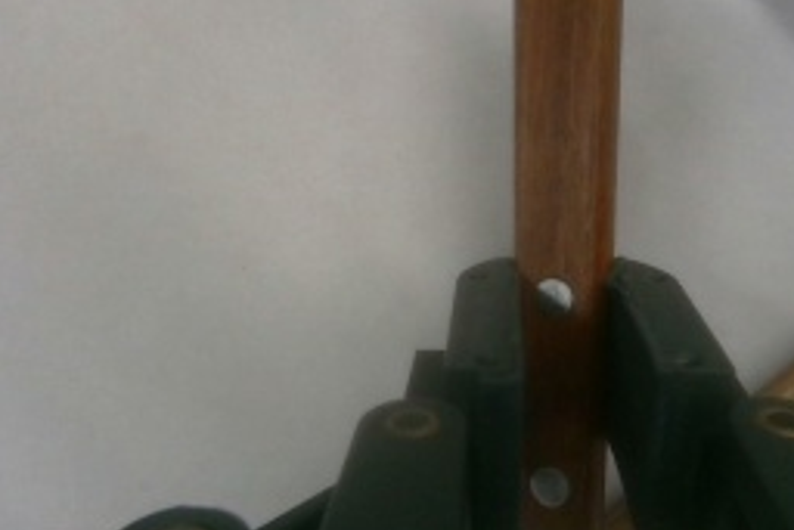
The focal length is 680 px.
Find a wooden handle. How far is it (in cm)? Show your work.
Pixel: (553, 187)
Endpoints: (515, 220), (611, 223)
Size in the image = √((611 - 515)² + (223 - 220)²) = 96 px
Real size ≈ 1.2 cm
Depth = focal length × real size / size in the image = 680 × 1.2 / 96 = 8.5 cm
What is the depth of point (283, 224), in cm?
13.0
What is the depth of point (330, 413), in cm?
12.6
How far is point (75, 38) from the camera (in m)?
0.134
